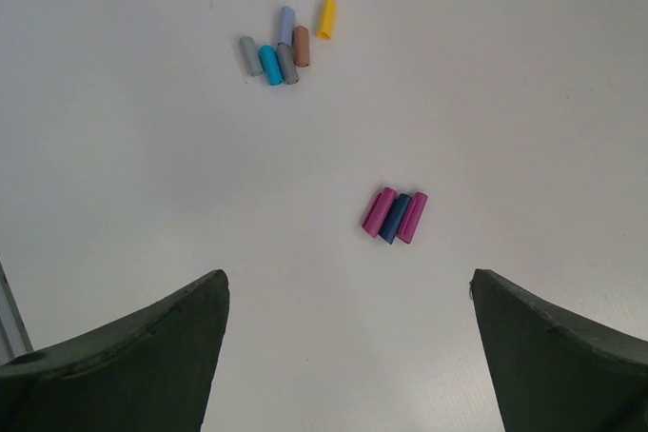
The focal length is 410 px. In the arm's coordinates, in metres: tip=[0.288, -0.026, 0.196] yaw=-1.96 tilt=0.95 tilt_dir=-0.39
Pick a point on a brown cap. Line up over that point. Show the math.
Brown cap: at (302, 32)
Spot straight below the gripper: (352, 267)
Error right in the image ~ -0.040 m
Error up in the image ~ 0.193 m
Image right, in the arm's axes = (cos(yaw), sin(yaw)) = (cos(-1.96), sin(-1.96)) = (-0.379, -0.925)
Image up, in the arm's axes = (-sin(yaw), cos(yaw)) = (0.925, -0.379)
Move = error right * image right + error up * image up = -0.040 * (-0.379, -0.925) + 0.193 * (0.925, -0.379) = (0.194, -0.036) m
Target = tip + move = (0.288, -0.026) + (0.194, -0.036) = (0.482, -0.062) m
Length of the move = sqrt(0.194**2 + (-0.036)**2) = 0.197 m
Already lined up (within 0.02 m)? 0.197 >= 0.02, so no
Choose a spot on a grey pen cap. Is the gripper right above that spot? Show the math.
Grey pen cap: at (282, 51)
Spot straight below the gripper: (352, 267)
Error right in the image ~ -0.056 m
Error up in the image ~ 0.177 m
Image right, in the arm's axes = (cos(yaw), sin(yaw)) = (cos(-1.96), sin(-1.96)) = (-0.379, -0.925)
Image up, in the arm's axes = (-sin(yaw), cos(yaw)) = (0.925, -0.379)
Move = error right * image right + error up * image up = -0.056 * (-0.379, -0.925) + 0.177 * (0.925, -0.379) = (0.185, -0.015) m
Target = tip + move = (0.288, -0.026) + (0.185, -0.015) = (0.473, -0.041) m
Length of the move = sqrt(0.185**2 + (-0.015)**2) = 0.186 m
Lined up (within 0.02 m)? 0.186 >= 0.02, so no
